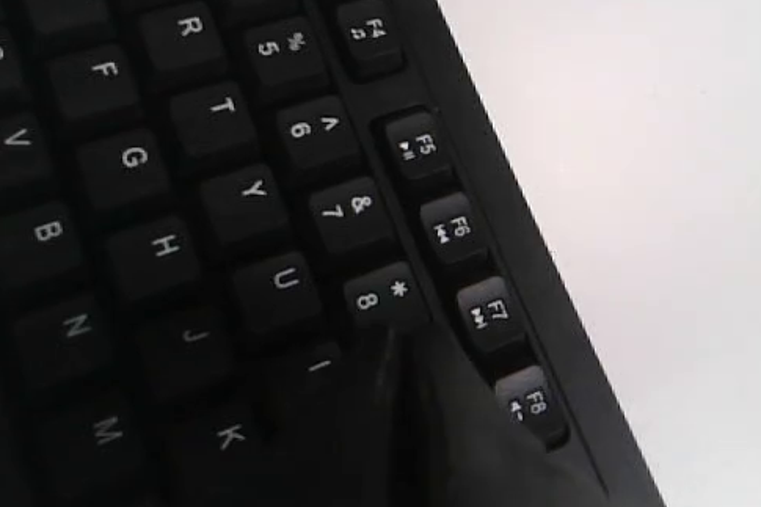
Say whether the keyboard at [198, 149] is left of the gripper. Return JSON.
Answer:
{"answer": true}
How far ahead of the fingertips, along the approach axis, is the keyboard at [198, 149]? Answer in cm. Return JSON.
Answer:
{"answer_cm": 4.7}
